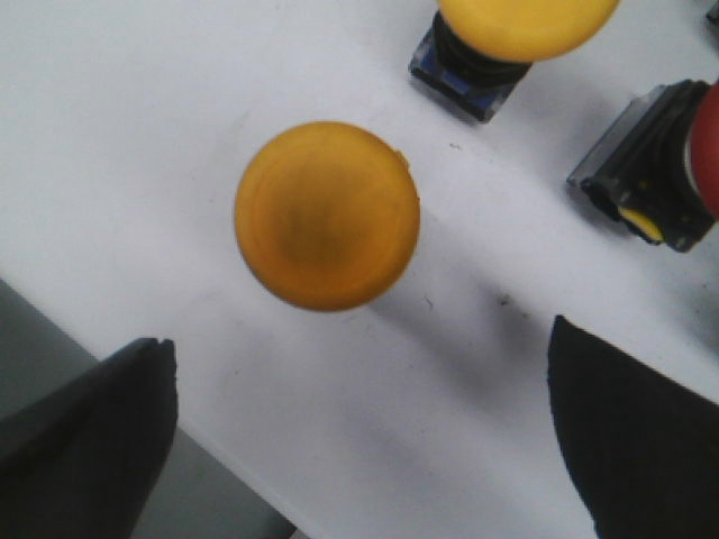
1. The gripper needs to line up with the yellow button at (328,204); what side-to-side move does that take?
0.006 m left.
2. Give the along-axis distance from the fingertip plane to the yellow button at (328,204).
Approx. 0.010 m.
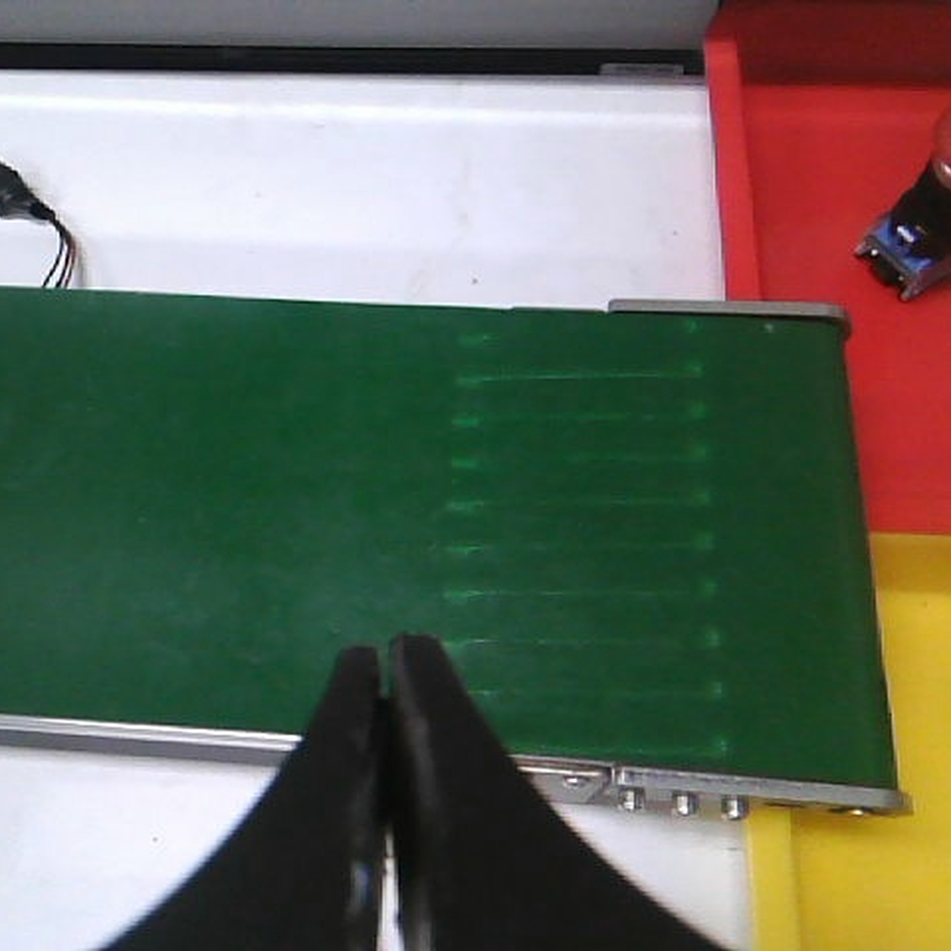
3. The gripper needs to line up with the red tray at (831,94); what side-to-side move does that take?
0.202 m right.
4. Give the along-axis distance from the fingertip plane to the yellow tray at (924,880).
Approx. 0.140 m.
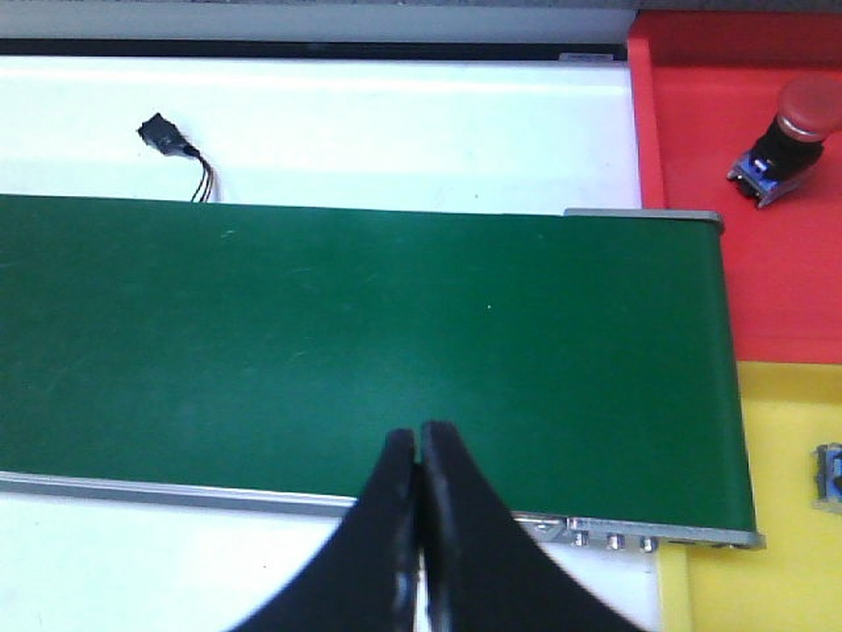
5. The gripper needs to line up with the yellow tray at (784,586); what side-to-side move does that take?
0.172 m right.
6. Give the along-axis distance from the fingertip plane to the red tray at (708,71).
Approx. 0.373 m.
